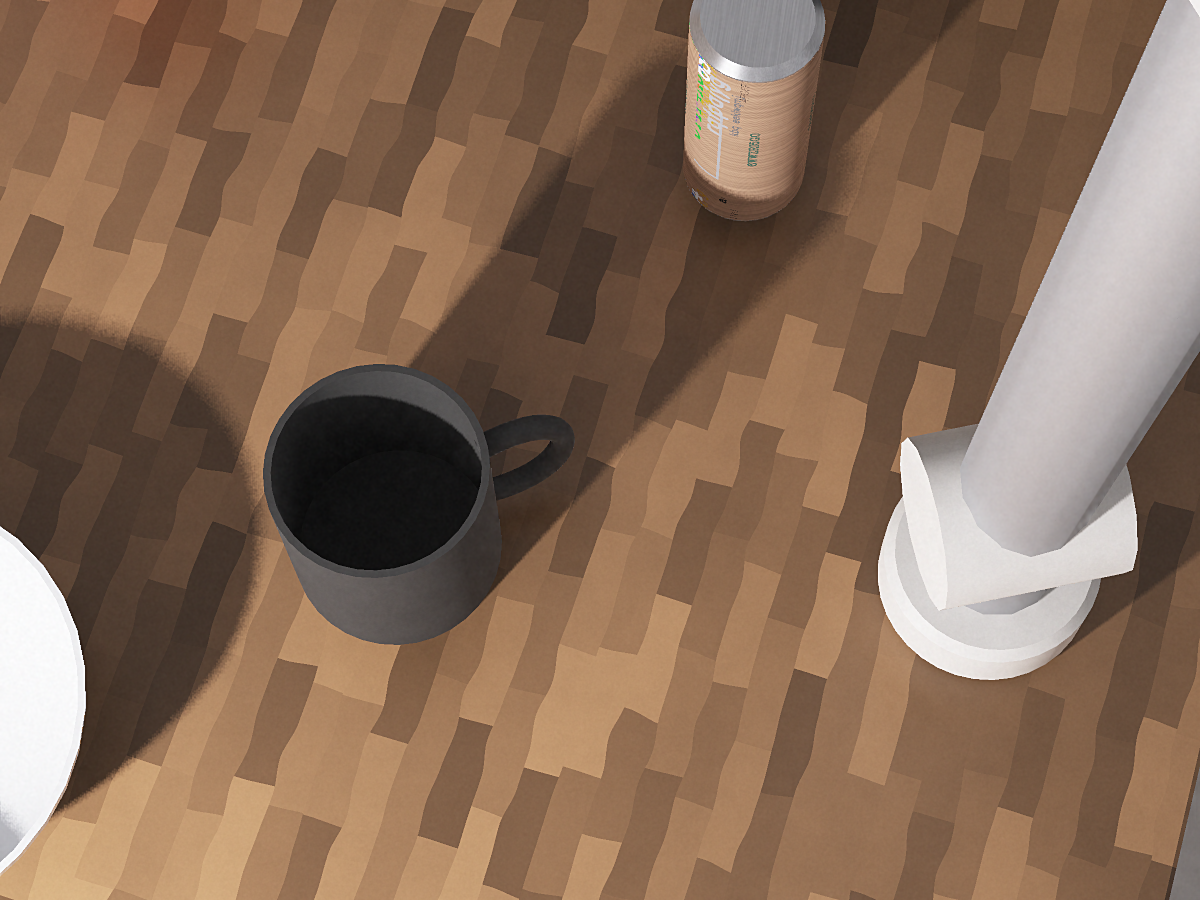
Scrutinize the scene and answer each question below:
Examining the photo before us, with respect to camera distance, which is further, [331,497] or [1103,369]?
[331,497]

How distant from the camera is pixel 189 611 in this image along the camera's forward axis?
1.032m

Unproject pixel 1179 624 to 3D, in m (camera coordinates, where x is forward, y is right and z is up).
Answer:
(1.025, 0.238, -0.072)

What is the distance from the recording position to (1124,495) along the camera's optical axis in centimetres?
91.2

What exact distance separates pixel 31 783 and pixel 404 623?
0.160m

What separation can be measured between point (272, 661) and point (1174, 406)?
39.3cm

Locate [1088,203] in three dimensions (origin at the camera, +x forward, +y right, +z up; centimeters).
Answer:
(66.9, 13.1, 6.6)

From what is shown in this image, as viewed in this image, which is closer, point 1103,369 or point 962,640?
point 1103,369

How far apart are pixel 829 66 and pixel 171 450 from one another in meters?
0.336

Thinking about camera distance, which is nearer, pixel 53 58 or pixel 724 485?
pixel 724 485

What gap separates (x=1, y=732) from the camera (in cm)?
100.9

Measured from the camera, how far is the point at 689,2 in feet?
3.696

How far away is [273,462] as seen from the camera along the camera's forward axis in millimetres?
958

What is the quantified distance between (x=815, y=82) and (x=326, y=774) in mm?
341

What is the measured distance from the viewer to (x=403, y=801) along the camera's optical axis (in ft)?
3.292

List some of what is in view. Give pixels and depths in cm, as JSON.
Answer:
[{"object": "can", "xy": [750, 102], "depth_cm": 98.2}]

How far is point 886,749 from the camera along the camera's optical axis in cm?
100.8

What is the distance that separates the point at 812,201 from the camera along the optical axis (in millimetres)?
1092
